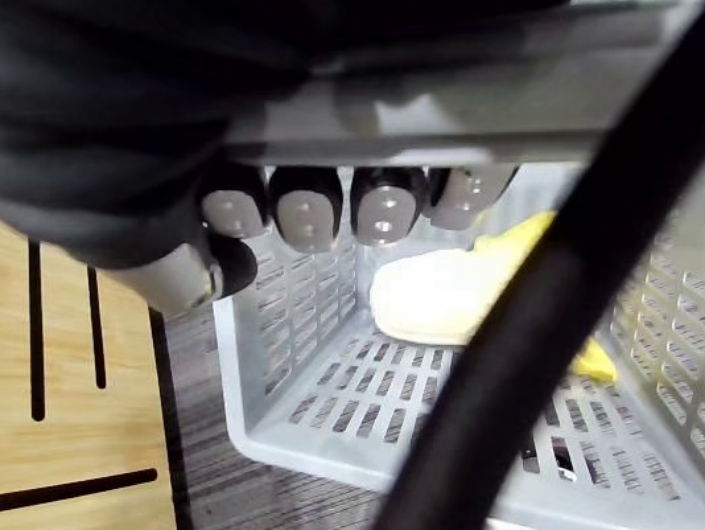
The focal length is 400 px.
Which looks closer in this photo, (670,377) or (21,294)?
(670,377)

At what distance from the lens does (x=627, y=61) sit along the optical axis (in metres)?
0.055

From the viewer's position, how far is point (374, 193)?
0.274 feet

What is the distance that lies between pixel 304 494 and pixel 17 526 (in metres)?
0.392

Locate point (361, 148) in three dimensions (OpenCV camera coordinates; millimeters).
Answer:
(1, -20, 69)

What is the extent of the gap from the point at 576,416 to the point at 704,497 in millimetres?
65

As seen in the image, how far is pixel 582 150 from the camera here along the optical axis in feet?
0.210

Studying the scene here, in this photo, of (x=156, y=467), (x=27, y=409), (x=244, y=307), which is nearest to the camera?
(x=244, y=307)

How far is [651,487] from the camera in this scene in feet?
0.668

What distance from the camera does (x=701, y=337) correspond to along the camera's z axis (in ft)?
0.745

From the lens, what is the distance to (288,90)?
6.3cm

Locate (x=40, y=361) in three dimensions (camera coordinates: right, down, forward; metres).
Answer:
(-0.439, 0.136, 0.521)

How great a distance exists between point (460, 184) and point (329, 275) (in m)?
0.236

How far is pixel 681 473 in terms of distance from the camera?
212 millimetres

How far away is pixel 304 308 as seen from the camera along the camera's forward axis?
0.282 meters

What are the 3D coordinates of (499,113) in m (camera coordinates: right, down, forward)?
(0.021, -0.022, 0.060)

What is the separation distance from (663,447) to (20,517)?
62.8cm

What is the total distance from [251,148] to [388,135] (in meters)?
0.024

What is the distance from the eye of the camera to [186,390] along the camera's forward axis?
2.415ft

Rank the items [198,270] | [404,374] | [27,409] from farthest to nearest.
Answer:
[27,409]
[404,374]
[198,270]

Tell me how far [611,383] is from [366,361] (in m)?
0.164

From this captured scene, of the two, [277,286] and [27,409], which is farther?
[27,409]

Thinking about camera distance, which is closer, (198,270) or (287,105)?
(287,105)
